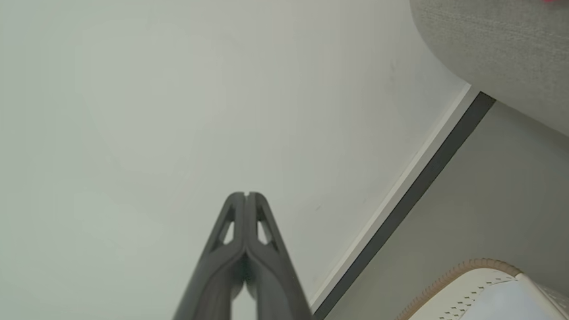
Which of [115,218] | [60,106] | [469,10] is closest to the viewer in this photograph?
[469,10]

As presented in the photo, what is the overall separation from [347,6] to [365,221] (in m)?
0.438

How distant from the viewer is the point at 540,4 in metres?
0.216

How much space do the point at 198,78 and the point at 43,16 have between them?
0.775 ft

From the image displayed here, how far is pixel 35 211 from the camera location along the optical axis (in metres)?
0.580

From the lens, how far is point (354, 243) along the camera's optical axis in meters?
0.751

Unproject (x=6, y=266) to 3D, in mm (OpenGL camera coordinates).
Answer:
(-627, -238, -632)

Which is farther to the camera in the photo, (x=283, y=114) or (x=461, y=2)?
(x=283, y=114)

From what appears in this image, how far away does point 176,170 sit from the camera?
0.588 meters

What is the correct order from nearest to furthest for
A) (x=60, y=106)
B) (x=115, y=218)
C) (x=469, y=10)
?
(x=469, y=10), (x=60, y=106), (x=115, y=218)

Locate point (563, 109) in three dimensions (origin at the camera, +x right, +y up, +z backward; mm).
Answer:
(194, 35, -240)

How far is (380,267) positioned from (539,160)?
381mm

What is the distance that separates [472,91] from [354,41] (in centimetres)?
23.8

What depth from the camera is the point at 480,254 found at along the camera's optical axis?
553mm

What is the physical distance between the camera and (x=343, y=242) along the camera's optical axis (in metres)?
0.750

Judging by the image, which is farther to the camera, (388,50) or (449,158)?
(449,158)

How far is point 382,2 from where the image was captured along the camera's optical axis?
513 mm

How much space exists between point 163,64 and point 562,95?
474mm

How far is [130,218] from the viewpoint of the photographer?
24.52 inches

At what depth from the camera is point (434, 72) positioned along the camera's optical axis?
58.3cm

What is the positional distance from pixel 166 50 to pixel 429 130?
492 millimetres

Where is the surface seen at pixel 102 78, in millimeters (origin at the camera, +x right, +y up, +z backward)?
(-290, 132, -489)

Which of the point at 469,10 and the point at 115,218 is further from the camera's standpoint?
the point at 115,218
